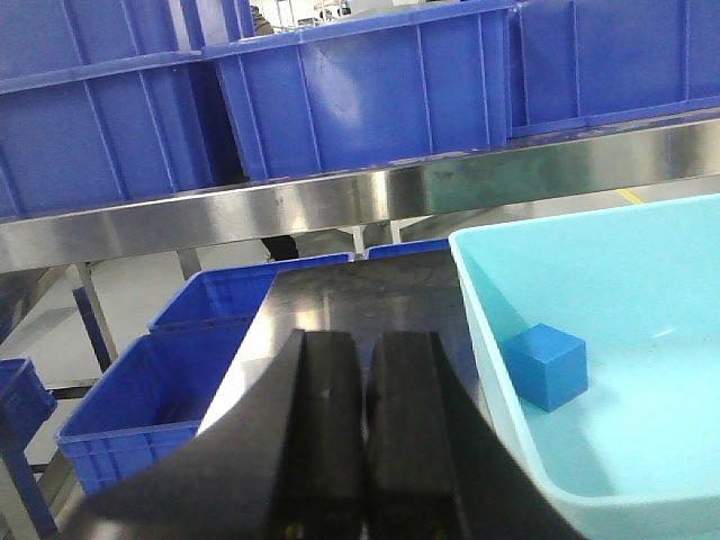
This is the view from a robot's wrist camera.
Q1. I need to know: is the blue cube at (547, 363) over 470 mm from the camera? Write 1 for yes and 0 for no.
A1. 0

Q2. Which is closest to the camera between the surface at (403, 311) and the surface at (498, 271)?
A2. The surface at (498, 271)

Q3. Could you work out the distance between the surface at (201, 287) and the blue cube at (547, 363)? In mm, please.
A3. 1185 mm

